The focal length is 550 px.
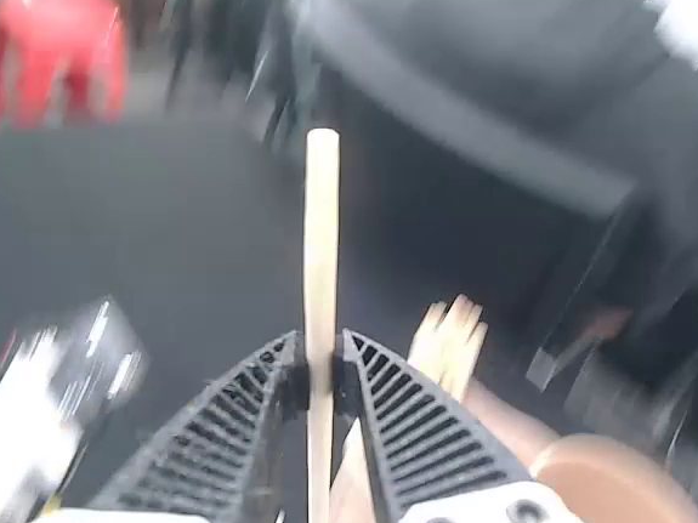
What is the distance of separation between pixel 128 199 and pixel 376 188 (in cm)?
26.2

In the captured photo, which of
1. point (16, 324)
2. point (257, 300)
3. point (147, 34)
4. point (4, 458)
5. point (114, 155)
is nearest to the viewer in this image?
point (4, 458)

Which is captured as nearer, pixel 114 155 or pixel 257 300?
pixel 257 300

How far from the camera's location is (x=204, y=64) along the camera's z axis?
85.98 inches

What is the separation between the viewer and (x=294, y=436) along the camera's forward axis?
404mm

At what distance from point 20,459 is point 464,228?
44.0 centimetres

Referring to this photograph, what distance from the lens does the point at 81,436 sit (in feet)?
1.169

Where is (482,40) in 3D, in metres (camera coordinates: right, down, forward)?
(0.128, -0.212, 0.528)

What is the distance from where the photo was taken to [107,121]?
2.091 feet

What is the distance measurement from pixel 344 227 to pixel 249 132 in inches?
7.69

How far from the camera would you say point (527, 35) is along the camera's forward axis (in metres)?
0.520

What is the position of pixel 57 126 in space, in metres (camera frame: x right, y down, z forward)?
(-0.314, -0.145, 0.599)

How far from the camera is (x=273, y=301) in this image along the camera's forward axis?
1.653 feet

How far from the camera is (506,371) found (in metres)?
0.535

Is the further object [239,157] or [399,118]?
[239,157]

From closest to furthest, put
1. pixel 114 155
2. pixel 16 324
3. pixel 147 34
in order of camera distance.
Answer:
pixel 16 324, pixel 114 155, pixel 147 34

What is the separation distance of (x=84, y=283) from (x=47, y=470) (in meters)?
0.162

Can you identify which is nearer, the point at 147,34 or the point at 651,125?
the point at 651,125

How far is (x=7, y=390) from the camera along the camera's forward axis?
0.364 m

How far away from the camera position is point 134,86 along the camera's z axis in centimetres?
198.5

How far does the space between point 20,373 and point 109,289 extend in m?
0.098

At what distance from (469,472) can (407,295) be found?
497 mm

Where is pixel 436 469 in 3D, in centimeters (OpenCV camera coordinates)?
(1.4, 3.3, 8.8)
